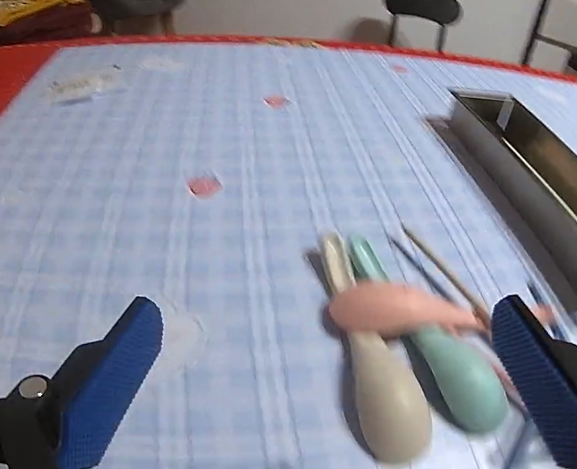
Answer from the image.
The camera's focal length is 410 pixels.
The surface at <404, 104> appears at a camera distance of 455mm.
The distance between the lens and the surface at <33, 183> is 295mm.
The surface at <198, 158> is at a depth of 339mm.
